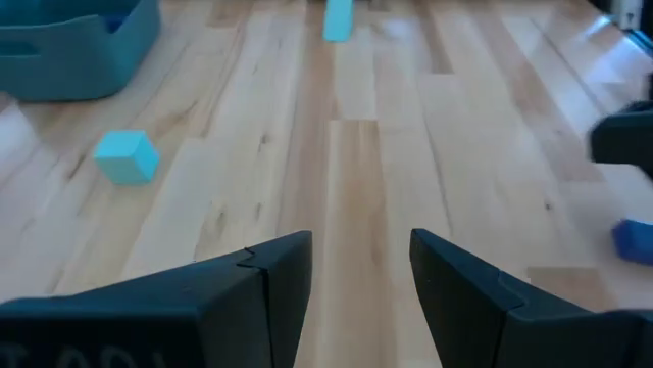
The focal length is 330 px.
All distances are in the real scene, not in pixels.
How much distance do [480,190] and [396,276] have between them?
10.1cm

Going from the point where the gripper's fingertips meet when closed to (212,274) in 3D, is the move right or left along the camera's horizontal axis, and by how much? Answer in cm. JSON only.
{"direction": "left", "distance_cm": 3.1}

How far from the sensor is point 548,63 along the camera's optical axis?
369mm

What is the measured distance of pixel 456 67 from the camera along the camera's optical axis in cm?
36.5

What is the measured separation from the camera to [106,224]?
0.238m

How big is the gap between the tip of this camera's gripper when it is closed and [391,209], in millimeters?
140

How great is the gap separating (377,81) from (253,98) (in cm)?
13.0

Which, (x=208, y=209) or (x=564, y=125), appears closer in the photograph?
(x=208, y=209)

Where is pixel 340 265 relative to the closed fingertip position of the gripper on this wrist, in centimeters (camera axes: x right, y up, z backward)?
(-0.3, -3.2, -10.7)

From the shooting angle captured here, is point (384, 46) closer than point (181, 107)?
No

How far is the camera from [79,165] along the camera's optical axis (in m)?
0.275

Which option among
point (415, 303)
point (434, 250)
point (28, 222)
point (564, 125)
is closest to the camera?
point (434, 250)

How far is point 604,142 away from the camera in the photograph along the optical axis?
0.521ft

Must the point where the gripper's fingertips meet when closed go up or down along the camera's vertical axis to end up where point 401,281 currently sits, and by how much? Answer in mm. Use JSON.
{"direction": "down", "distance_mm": 40}

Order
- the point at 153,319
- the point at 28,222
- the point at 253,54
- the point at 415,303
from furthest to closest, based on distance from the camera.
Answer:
the point at 253,54 → the point at 28,222 → the point at 415,303 → the point at 153,319

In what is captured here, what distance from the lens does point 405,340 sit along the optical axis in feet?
0.613

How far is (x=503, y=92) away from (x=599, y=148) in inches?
7.72

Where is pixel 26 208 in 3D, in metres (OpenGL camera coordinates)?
(-0.229, -0.015, -0.247)

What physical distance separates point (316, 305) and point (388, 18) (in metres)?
0.392

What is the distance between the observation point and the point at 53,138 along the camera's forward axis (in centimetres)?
29.7

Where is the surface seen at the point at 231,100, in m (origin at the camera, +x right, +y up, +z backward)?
(-0.099, 0.087, -0.330)

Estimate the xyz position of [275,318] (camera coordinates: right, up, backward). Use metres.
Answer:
(-0.011, -0.026, -0.065)

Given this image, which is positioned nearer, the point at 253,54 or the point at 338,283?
the point at 338,283

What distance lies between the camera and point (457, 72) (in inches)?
14.13

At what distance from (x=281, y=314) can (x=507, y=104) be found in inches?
13.09

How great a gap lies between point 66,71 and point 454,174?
0.356 m

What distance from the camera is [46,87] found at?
1.023 ft
